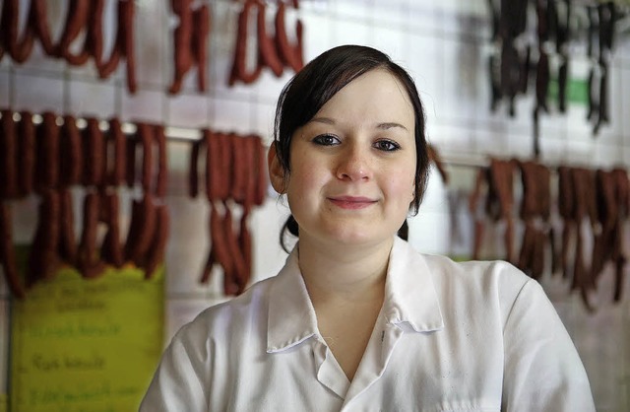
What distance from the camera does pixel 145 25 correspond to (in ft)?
9.73

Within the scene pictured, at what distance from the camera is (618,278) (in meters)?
3.32

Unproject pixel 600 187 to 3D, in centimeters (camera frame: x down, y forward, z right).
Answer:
(-8, 324, 123)

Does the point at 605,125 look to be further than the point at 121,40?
Yes

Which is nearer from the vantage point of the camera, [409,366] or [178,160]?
[409,366]

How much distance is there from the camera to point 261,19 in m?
2.73

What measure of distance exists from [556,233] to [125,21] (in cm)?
229

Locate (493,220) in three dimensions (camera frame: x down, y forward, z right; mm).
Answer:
(61, 3219, 764)

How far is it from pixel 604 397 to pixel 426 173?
269 centimetres

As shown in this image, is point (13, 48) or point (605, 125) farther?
point (605, 125)

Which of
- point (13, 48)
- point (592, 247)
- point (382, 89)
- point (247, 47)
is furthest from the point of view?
point (592, 247)

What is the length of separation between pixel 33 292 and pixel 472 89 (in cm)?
216

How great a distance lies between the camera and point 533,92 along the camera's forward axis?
3637 mm

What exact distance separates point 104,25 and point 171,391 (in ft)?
6.01

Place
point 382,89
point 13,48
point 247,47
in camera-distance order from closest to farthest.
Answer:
point 382,89 → point 13,48 → point 247,47

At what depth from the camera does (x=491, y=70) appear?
3.43m

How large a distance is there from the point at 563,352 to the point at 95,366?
194 centimetres

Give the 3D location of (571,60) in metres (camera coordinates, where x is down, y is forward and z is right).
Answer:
(-0.74, 3.81, 1.30)

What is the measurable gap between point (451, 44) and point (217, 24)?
1.16 meters

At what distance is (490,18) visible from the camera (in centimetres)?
361

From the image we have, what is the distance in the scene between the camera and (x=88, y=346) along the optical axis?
2760 millimetres

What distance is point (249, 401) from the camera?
4.50ft

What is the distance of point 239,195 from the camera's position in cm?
262
